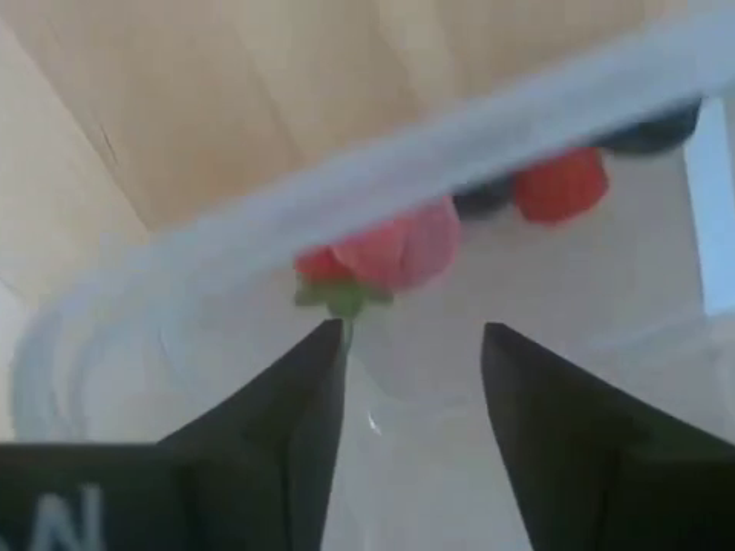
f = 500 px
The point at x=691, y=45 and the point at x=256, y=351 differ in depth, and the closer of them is the point at x=691, y=45.
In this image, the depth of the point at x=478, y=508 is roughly 18.3 cm.
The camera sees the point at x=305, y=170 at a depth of 13.1 cm.
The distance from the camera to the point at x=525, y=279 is 14.6 cm.
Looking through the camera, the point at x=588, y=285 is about 14.7 cm away.
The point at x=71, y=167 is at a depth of 13.0 cm.
